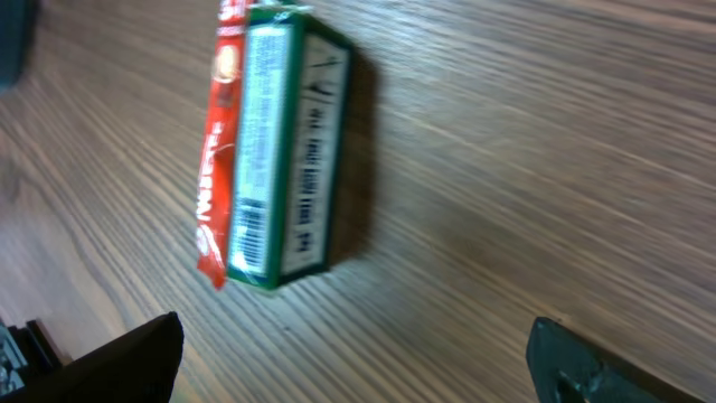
Do we move right or left to line up with the green packet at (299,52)? Use a full sentence.
Aligning the TCP with the green packet requires a shift to the left.

Report the distance the green packet lies ahead of the fingertips along the gripper's heading. Use a full sentence.
Counting only the direction the gripper points, the green packet is ahead of the jaw tips by 52 mm.

